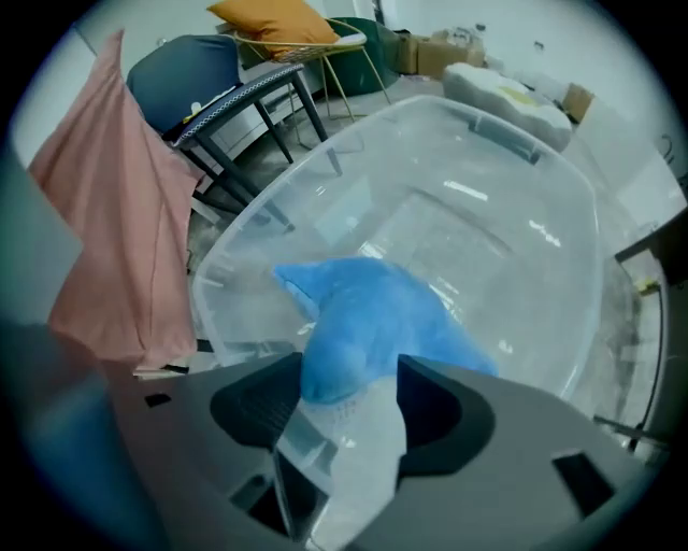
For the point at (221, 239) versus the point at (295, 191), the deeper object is the point at (295, 191).
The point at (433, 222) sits 17.5 inches from the camera.
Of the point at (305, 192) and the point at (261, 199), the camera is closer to the point at (261, 199).
